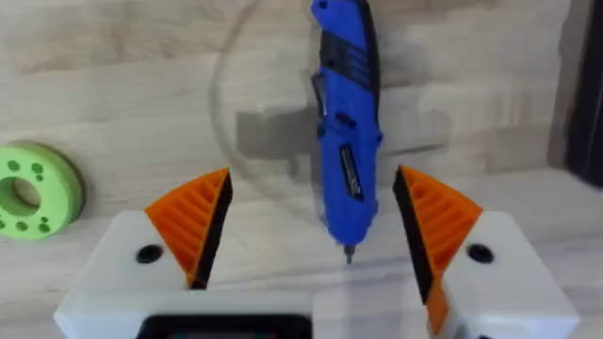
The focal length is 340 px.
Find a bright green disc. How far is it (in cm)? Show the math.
Pixel: (32, 164)
Opposite edges: (41, 146), (41, 238)
Span in pixels = 238 − 146 = 92 px
Actual span ≈ 8.4 cm
Distance from the camera = focal length × actual span ÷ span in pixels = 340 × 8.4 ÷ 92 = 31.0 cm
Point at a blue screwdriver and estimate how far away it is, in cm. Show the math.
Pixel: (346, 81)
Opposite edges: (316, 132), (380, 130)
Span in pixels = √((380 − 316)² + (132 − 130)²) = 64 px
Actual span ≈ 5.1 cm
Distance from the camera = focal length × actual span ÷ span in pixels = 340 × 5.1 ÷ 64 = 27.1 cm
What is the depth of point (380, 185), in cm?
33.1
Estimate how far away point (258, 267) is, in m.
0.354
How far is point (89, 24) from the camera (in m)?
0.280
